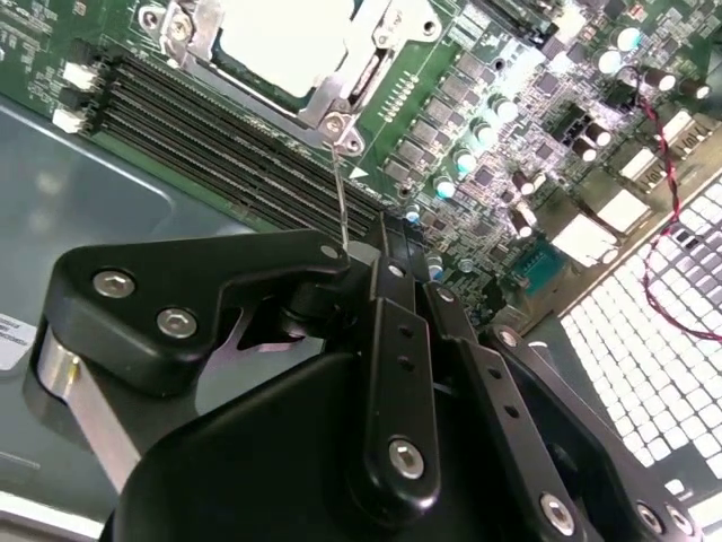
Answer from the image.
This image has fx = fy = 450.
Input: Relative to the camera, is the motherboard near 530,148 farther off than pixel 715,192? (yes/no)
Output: yes
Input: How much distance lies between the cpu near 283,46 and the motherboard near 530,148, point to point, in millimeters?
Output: Straight line: 113 mm.
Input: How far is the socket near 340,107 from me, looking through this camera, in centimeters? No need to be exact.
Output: Roughly 19 cm.
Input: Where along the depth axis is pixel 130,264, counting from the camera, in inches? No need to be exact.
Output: About 3 in.
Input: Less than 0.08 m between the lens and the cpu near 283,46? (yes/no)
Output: no
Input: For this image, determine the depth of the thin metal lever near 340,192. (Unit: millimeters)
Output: The depth is 208 mm.
